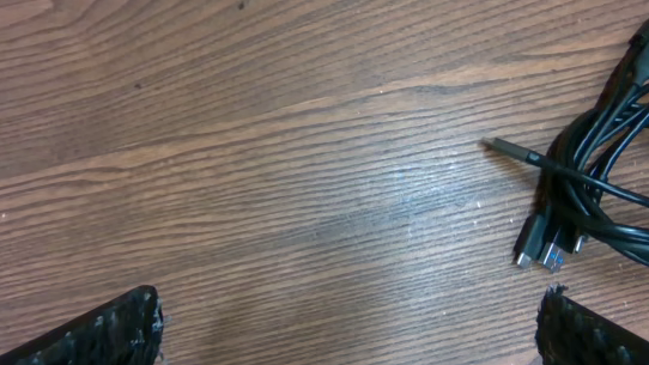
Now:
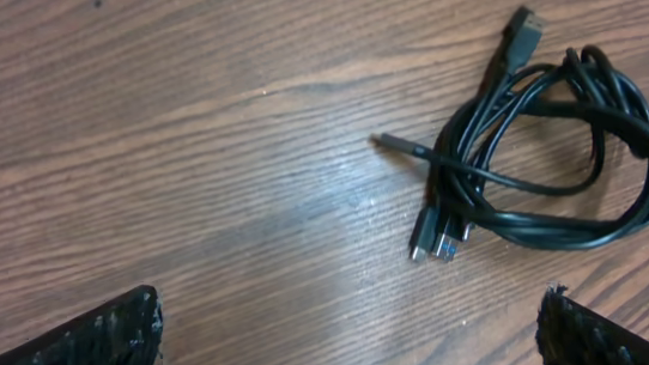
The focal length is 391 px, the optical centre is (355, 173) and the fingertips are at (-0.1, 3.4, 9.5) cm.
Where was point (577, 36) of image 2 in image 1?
out of view
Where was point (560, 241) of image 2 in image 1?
out of view
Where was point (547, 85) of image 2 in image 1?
out of view
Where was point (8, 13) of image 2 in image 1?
[172, 14]
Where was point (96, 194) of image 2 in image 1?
[229, 172]
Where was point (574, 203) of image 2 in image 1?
out of view
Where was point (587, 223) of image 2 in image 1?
out of view
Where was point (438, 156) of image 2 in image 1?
[553, 163]
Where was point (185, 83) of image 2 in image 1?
[310, 79]
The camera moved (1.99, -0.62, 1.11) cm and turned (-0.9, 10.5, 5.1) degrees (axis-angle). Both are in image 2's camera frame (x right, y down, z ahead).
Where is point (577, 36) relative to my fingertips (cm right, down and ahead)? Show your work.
In image 1: out of view, so can't triangulate
Depth ≈ 26.2 cm
Right of the camera ≈ 15.0 cm
Down from the camera ≈ -9.3 cm
From the fingertips = (right, down, depth) - fingertips = (15.0, -9.3, 26.2) - (-0.1, 3.4, 9.5) = (15.1, -12.7, 16.7) cm
Between the fingers? no
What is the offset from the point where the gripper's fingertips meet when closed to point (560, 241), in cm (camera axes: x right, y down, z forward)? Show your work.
In image 1: out of view, so can't triangulate
Depth ≈ 17.8 cm
Right of the camera = (x - centre x) · depth / focal length = (560 - 355) · 17.8 / 391 = 9.3 cm
Down from the camera = (y - centre y) · depth / focal length = (241 - 173) · 17.8 / 391 = 3.1 cm
From the fingertips = (right, down, depth) - fingertips = (9.3, 3.1, 17.8) - (-0.1, 3.4, 9.5) = (9.4, -0.3, 8.3) cm
Between the fingers? no
